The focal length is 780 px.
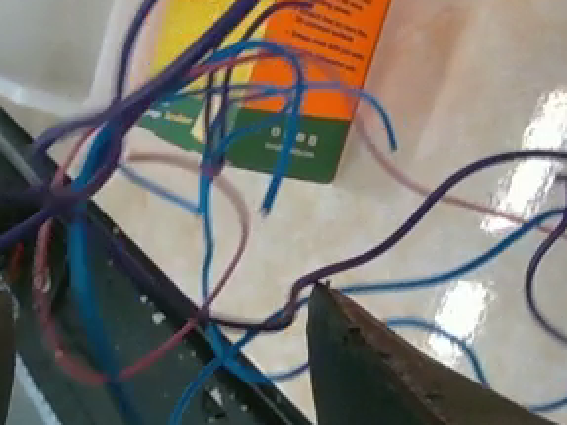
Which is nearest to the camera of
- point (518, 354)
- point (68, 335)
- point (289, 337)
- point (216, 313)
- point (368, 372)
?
point (368, 372)

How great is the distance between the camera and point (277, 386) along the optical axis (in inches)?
14.53

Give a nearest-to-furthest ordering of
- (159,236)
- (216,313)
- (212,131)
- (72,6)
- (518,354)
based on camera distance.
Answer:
(518,354)
(212,131)
(216,313)
(159,236)
(72,6)

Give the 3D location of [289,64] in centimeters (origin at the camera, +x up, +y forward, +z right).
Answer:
(6.0, 31.4, 0.2)

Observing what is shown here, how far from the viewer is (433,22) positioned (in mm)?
327

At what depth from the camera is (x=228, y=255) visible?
403mm

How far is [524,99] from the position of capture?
29.6 cm

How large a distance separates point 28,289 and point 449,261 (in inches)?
13.33

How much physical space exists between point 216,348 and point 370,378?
1.003ft

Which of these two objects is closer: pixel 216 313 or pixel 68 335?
pixel 216 313

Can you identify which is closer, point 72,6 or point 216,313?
point 216,313

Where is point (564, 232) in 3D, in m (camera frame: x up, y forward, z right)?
(-0.007, 0.280, 0.095)

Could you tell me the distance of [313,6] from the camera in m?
0.312

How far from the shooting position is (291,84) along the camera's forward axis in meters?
0.318

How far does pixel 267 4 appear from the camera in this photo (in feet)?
0.992

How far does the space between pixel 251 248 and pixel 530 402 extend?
0.513ft

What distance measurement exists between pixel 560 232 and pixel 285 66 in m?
0.119

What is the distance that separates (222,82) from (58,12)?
0.293 meters

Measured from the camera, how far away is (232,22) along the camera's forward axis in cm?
30.2

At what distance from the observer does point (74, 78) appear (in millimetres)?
534

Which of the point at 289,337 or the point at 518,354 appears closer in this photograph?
the point at 518,354

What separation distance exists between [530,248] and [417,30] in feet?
0.341

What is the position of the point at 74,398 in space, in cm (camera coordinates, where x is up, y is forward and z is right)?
(-11.9, 48.6, -13.4)
